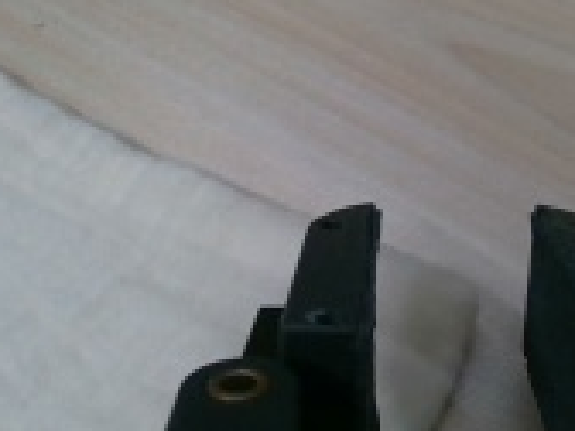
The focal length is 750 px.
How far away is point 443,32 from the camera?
0.15 meters

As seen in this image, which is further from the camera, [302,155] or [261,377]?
[302,155]

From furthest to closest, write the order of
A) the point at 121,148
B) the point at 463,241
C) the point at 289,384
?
1. the point at 121,148
2. the point at 463,241
3. the point at 289,384

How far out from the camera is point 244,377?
73 millimetres

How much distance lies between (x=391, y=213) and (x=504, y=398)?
3.8 cm

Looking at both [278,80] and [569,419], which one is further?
[278,80]

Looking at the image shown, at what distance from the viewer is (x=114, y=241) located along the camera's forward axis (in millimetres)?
142

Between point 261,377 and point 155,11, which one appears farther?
point 155,11

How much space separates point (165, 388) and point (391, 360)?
0.124ft

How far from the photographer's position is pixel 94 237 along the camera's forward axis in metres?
0.14

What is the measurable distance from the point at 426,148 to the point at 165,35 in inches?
2.45

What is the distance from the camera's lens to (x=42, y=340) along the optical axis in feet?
0.44

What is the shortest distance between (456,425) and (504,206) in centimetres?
3.9

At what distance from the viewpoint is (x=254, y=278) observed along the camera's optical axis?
0.435 feet

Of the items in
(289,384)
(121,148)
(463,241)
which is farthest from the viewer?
(121,148)

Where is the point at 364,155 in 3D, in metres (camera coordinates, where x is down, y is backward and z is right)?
(-0.011, -0.139, 0.015)

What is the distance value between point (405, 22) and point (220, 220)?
5.6 centimetres

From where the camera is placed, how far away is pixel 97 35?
0.541ft

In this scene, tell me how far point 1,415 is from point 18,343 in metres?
0.01

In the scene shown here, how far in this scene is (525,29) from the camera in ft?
0.48

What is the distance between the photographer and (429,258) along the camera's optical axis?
128 mm

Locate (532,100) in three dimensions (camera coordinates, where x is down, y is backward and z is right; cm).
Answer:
(-2.2, -13.8, 4.7)

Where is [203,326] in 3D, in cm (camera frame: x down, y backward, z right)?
(1.9, -13.0, -1.4)
